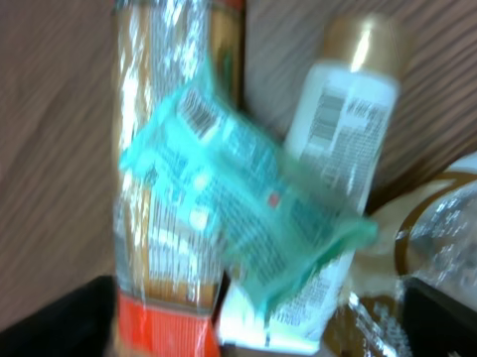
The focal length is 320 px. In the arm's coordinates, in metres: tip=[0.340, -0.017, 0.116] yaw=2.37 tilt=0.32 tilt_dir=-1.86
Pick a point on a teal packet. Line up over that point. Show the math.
Teal packet: pixel (250, 197)
Where the gripper would land: (277, 230)
Gap right in the picture ≈ -0.014 m
Gap up in the picture ≈ 0.014 m
Picture right, in the arm's axes = (cos(yaw), sin(yaw)) = (cos(2.37), sin(2.37)) = (-0.717, 0.697)
Picture up, in the arm's axes = (-sin(yaw), cos(yaw)) = (-0.697, -0.717)
Move = gap right · picture right + gap up · picture up = -0.014 · (-0.717, 0.697) + 0.014 · (-0.697, -0.717) = (0.000, -0.020) m
Target = tip + move = (0.340, -0.017) + (0.000, -0.020) = (0.340, -0.037) m
Length of the move = √(0.000² + (-0.020)²) = 0.02000 m
Already lined up (within 0.02 m)? 0.02000 ≥ 0.02, so no
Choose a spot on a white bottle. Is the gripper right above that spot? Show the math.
White bottle: pixel (334, 140)
Where the gripper would land: (277, 230)
Gap right in the picture ≈ 0.026 m
Gap up in the picture ≈ 0.043 m
Picture right, in the arm's axes = (cos(yaw), sin(yaw)) = (cos(2.37), sin(2.37)) = (-0.717, 0.697)
Picture up, in the arm's axes = (-sin(yaw), cos(yaw)) = (-0.697, -0.717)
Move = gap right · picture right + gap up · picture up = 0.026 · (-0.717, 0.697) + 0.043 · (-0.697, -0.717) = (-0.049, -0.013) m
Target = tip + move = (0.340, -0.017) + (-0.049, -0.013) = (0.291, -0.030) m
Length of the move = √((-0.049)² + (-0.013)²) = 0.051 m
Lined up (within 0.02 m)? 0.051 ≥ 0.02, so no
